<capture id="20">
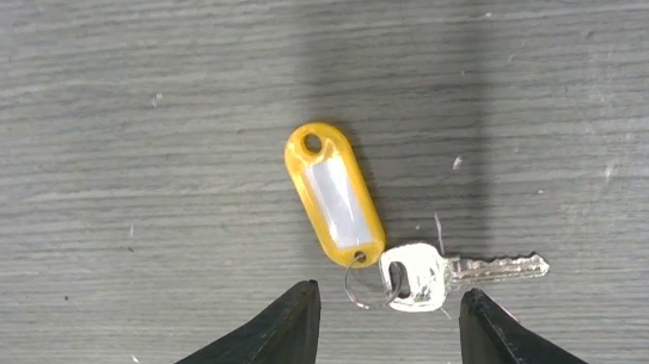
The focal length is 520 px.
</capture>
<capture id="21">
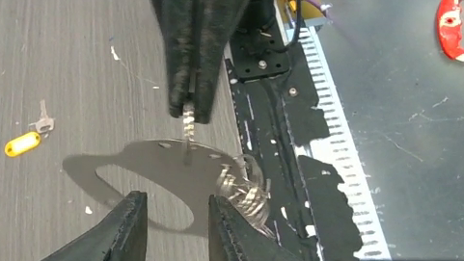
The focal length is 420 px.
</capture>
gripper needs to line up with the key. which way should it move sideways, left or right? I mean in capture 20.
right

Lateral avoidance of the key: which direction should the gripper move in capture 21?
right

